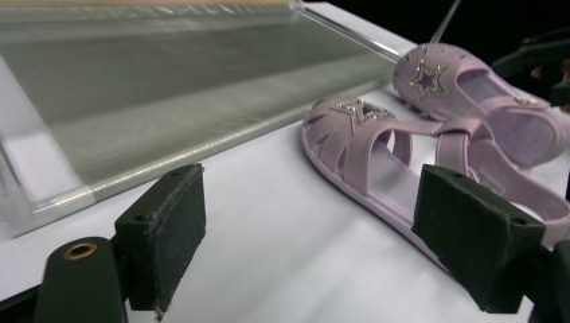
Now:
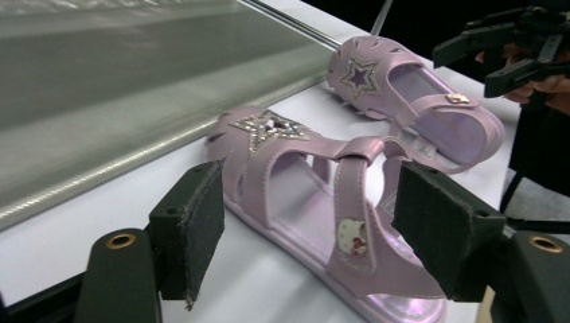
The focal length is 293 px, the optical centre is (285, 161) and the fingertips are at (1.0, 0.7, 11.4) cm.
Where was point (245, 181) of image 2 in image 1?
[347, 153]
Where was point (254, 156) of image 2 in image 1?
[357, 133]
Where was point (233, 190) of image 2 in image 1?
[334, 162]
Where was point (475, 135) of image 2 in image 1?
[540, 136]
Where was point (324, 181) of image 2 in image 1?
[405, 163]
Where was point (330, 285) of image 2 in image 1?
[420, 248]
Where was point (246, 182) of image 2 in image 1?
[349, 154]
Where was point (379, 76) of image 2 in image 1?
[448, 79]
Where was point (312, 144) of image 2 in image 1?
[409, 125]
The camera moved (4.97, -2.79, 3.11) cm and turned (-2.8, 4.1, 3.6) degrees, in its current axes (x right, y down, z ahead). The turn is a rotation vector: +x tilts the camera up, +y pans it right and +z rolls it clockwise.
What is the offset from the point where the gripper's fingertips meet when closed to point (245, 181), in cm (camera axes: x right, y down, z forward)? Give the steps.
Same point in image 1: (347, 153)
Lens distortion: small
With the camera's turn undone = (347, 153) rotated by (2.8, -4.1, -3.6) degrees = (324, 136)
Disparity in x = 324 - 245 = 79 px
Pixels from centre = 324 - 285 = 39 px
Depth = (focal length * move right - pixels from centre * move ahead) / disparity = (293 * 4.97 - 39 * 3.11) / 79 = (1456.21 - 121.29) / 79 = 1334.92 / 79 = 16.9 cm
Right of the camera = (x - centre x) * depth / focal length = (245 - 285) * 16.9 / 293 = -2.3 cm
Down from the camera = (y - centre y) * depth / focal length = (181 - 161) * 16.9 / 293 = 1.2 cm
Offset = (right, down, depth) - fingertips = (-2.3, 1.2, 16.9) - (1.0, 0.7, 11.4) = (-3.3, 0.5, 5.5) cm
Is that point where the fingertips would close? no
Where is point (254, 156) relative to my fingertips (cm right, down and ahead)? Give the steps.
Same point in image 1: (357, 133)
Lens distortion: small
With the camera's turn undone = (357, 133) rotated by (2.8, -4.1, -3.6) degrees = (333, 115)
Disparity in x = 333 - 254 = 79 px
Pixels from centre = 333 - 285 = 48 px
Depth = (focal length * move right - pixels from centre * move ahead) / disparity = (293 * 4.97 - 48 * 3.11) / 79 = (1456.21 - 149.28) / 79 = 1306.93 / 79 = 16.5 cm
Right of the camera = (x - centre x) * depth / focal length = (254 - 285) * 16.5 / 293 = -1.7 cm
Down from the camera = (y - centre y) * depth / focal length = (156 - 161) * 16.5 / 293 = -0.3 cm
Offset = (right, down, depth) - fingertips = (-1.7, -0.3, 16.5) - (1.0, 0.7, 11.4) = (-2.7, -1.0, 5.1) cm
Is that point where the fingertips would close? no
